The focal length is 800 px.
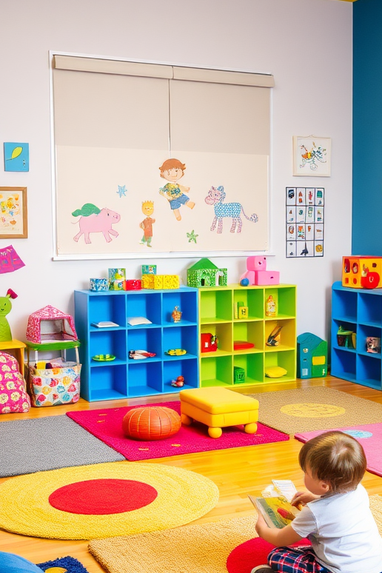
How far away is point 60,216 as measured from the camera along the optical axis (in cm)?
584

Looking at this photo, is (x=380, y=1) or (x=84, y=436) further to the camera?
(x=380, y=1)

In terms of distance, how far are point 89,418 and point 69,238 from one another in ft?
4.65

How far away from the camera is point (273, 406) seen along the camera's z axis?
5.50m

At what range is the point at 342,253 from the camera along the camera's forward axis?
22.8 ft

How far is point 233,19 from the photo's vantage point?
6.29 meters

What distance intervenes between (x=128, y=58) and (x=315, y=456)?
4.18 metres

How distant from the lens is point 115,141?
5948 millimetres

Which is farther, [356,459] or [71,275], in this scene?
[71,275]

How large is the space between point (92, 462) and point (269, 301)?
2595 mm

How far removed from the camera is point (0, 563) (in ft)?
6.29

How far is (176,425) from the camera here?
4.61m

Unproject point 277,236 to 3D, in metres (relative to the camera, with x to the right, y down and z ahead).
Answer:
(0.71, -0.41, 6.57)

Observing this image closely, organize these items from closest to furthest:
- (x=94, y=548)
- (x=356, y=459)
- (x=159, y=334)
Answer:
(x=356, y=459) → (x=94, y=548) → (x=159, y=334)

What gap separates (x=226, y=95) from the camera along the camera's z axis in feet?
20.7

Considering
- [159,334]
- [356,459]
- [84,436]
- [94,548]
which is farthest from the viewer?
[159,334]

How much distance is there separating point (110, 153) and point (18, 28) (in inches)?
41.3

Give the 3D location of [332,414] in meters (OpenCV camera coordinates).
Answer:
(0.93, 0.84, 5.20)

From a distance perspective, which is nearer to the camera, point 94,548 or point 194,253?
point 94,548

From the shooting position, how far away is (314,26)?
21.7 feet

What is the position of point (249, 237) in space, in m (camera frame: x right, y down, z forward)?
(0.47, -0.40, 6.46)

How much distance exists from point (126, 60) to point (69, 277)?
1654 millimetres

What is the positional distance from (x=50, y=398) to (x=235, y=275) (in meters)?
1.81
